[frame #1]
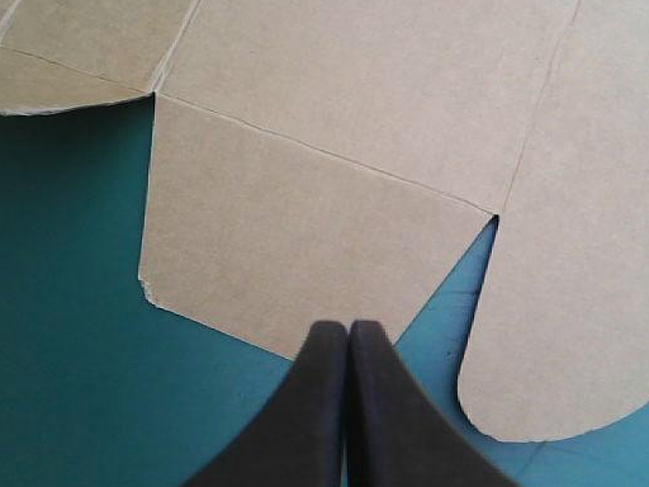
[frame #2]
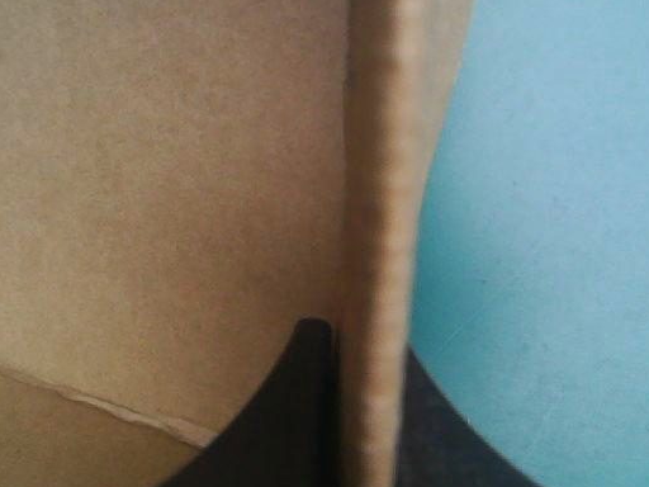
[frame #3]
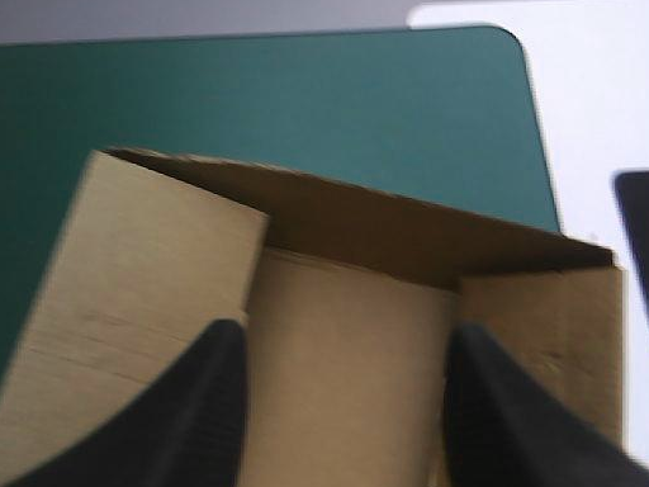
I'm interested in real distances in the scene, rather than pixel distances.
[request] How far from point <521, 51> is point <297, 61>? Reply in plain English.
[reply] It's about 167mm.
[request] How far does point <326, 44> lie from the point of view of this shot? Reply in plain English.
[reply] Depth: 467mm.
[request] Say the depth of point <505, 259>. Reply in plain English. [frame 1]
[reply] Close to 291mm.
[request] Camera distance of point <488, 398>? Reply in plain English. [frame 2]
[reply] 245mm or so.
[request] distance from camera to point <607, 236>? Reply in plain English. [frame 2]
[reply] It's 235mm away.
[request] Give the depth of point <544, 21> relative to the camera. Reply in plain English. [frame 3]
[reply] About 470mm from the camera.
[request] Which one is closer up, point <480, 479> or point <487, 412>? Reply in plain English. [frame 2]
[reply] Point <480, 479> is the nearer one.
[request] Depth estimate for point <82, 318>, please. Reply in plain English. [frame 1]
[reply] Roughly 308mm from the viewpoint.
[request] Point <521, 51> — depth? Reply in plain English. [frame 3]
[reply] Around 456mm.
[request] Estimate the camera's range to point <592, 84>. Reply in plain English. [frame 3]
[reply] About 446mm from the camera.
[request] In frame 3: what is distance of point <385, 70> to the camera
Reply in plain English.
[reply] 455mm, roughly.
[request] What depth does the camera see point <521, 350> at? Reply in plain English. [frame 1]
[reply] Close to 284mm.
